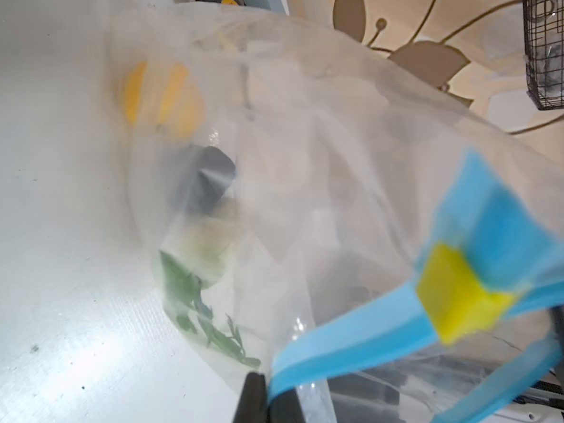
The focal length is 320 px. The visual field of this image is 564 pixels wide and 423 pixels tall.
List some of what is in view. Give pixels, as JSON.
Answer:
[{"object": "green leaf", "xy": [204, 319]}]

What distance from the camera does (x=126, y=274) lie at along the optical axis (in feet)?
0.870

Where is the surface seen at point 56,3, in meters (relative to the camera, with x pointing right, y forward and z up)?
(-0.167, 0.227, 0.144)

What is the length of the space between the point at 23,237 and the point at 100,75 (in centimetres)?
13.1

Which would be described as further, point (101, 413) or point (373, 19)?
point (373, 19)

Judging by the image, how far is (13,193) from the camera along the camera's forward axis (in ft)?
0.661

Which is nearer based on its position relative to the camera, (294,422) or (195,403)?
(294,422)

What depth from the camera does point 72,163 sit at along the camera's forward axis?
0.233 m

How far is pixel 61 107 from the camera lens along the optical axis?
0.745 feet

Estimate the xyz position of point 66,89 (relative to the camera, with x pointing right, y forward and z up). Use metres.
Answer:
(-0.162, 0.231, 0.085)

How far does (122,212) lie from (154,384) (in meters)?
0.147

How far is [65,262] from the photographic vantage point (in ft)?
0.741

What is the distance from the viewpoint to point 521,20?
45.1 centimetres

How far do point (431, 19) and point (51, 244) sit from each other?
0.565 metres

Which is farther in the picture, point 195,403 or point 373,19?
point 373,19

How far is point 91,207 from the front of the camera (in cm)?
24.3

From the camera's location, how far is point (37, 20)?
0.216m
